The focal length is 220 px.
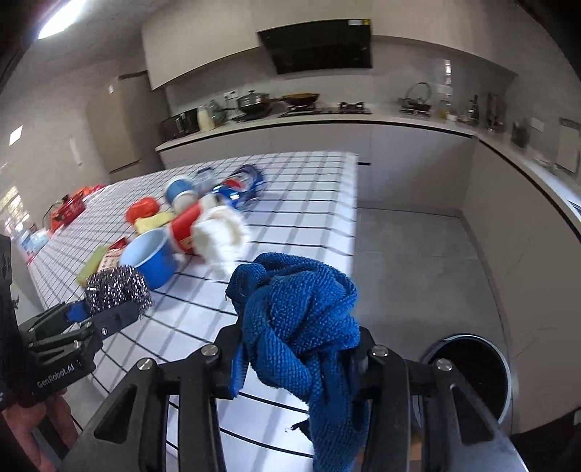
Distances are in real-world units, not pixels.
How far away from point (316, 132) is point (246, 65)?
1.094 metres

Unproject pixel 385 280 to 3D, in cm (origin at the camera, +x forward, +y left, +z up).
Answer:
(123.7, -55.2, -17.6)

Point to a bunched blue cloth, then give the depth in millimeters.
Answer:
(298, 320), 89 millimeters

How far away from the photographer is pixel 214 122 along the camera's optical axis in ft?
5.477

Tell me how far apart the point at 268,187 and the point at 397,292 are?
104.3 cm

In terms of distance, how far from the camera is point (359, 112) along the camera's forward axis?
1.365m

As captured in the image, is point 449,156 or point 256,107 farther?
point 256,107

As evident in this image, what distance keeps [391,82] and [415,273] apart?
158.8cm

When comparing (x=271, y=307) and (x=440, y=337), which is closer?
(x=271, y=307)

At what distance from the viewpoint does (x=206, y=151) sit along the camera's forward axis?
1.750 m

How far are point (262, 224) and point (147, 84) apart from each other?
2559 mm

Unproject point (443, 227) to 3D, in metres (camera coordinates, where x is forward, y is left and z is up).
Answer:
(1.491, -1.214, 0.188)

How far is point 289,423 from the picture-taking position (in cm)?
13.3

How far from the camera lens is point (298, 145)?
1.543 meters

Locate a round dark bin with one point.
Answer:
[472,370]

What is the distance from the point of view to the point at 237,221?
259mm

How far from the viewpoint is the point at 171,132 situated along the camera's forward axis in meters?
1.793

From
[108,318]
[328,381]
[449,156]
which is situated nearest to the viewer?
[328,381]

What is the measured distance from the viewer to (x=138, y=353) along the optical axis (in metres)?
0.186
